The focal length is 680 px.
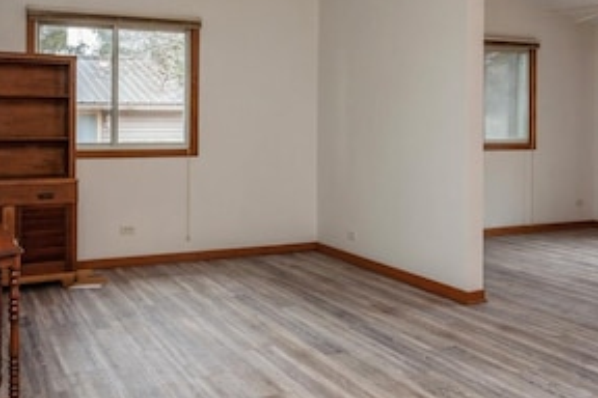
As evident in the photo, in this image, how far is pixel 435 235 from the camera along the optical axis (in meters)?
4.93

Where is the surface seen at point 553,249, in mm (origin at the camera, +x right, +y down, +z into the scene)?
(2482, 500, 6917)

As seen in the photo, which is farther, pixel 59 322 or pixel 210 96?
pixel 210 96

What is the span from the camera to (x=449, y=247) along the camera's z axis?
15.7ft

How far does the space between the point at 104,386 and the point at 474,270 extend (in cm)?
267

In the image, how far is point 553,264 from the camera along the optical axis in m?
6.16

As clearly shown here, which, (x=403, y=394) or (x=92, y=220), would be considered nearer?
(x=403, y=394)

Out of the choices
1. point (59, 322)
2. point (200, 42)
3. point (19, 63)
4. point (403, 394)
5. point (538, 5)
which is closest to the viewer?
point (403, 394)

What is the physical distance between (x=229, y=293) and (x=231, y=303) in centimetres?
29

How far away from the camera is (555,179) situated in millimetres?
8342

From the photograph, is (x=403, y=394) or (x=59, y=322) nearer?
(x=403, y=394)

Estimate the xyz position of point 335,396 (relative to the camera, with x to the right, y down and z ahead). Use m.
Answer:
(0.15, 0.87, 3.01)

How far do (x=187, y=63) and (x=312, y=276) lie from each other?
2.20m

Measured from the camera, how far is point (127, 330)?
3.91 metres

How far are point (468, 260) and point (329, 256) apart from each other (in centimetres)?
185

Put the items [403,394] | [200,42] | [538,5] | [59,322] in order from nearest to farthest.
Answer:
[403,394], [59,322], [200,42], [538,5]

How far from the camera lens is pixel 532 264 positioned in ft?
20.2

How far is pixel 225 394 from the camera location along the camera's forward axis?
2993mm

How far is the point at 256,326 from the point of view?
13.3 ft

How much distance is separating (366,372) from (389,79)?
2745mm

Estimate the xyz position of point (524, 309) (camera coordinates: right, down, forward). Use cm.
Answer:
(145, 72, 457)

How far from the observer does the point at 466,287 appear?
467 centimetres

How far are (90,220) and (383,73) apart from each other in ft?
8.88
